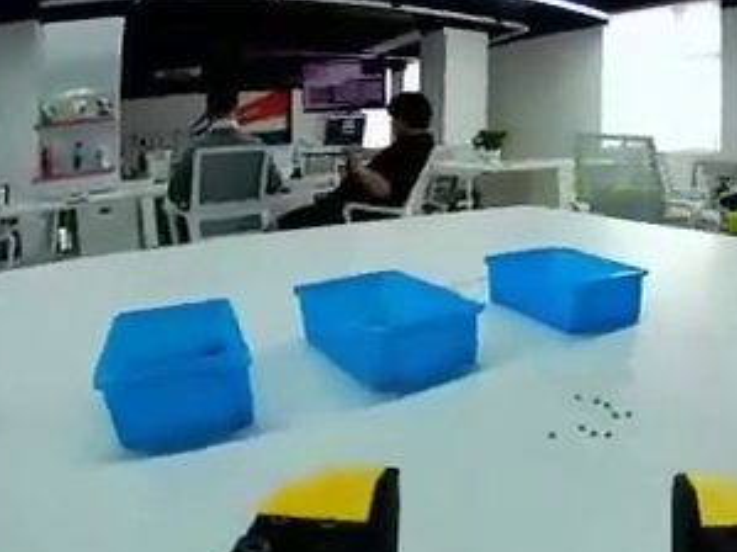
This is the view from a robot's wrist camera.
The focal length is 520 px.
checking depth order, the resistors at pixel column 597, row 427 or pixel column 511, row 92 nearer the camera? The resistors at pixel column 597, row 427 is the nearer one.
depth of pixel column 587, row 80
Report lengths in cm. Somewhere near 456.9 cm.
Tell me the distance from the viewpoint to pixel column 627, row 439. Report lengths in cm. I'd say 29.6 cm.
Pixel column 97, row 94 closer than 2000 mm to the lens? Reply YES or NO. NO
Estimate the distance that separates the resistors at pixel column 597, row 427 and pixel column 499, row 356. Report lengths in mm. ~143 mm
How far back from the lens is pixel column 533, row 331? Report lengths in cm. Looks like 49.8 cm.
